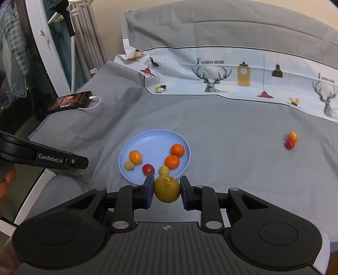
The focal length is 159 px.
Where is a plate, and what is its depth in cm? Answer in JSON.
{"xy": [152, 140], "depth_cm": 47.5}
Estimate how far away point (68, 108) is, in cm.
39.9
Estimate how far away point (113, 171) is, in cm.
40.8
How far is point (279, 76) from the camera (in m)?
0.529
